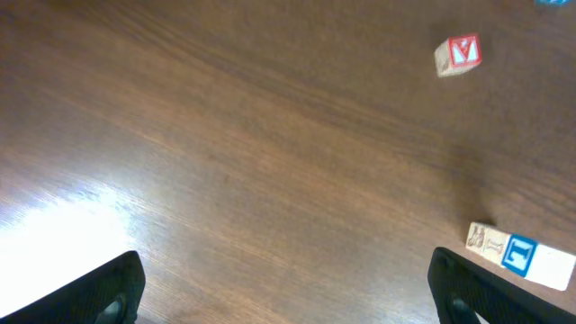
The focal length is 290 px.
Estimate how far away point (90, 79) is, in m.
0.348
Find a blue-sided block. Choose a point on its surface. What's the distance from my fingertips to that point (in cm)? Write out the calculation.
Where the fingertips would meet: pixel (285, 266), depth ~ 9.5 cm
Blue-sided block: pixel (520, 250), depth ~ 24.4 cm
Ahead = object depth - fingertip depth = 24.4 - 9.5 = 14.9 cm
Right of the fingertips ~ 19.7 cm
Down from the fingertips ~ 4.0 cm
Straight-line distance = sqrt(ahead**2 + right**2 + down**2) = sqrt(14.9**2 + 19.7**2 + 4.0**2) = 25.0 cm
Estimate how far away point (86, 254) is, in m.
0.345
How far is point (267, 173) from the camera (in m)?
0.334
